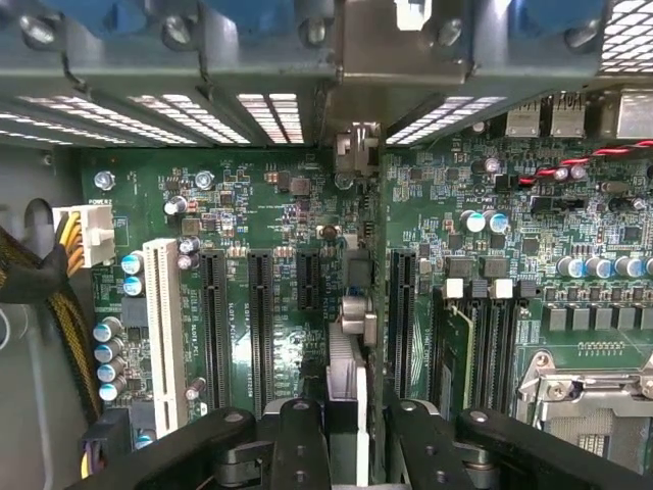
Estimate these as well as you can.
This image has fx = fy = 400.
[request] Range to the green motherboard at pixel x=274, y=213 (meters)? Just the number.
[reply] 0.172
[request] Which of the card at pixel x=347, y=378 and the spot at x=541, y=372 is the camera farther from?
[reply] spot at x=541, y=372
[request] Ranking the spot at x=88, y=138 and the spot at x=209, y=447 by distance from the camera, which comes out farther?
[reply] spot at x=88, y=138
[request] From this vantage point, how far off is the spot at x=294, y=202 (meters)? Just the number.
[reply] 0.172
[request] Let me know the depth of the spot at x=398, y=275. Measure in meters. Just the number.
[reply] 0.170
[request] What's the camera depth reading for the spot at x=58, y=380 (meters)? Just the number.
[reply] 0.163
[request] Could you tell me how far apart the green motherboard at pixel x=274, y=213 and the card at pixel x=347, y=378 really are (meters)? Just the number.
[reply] 0.079
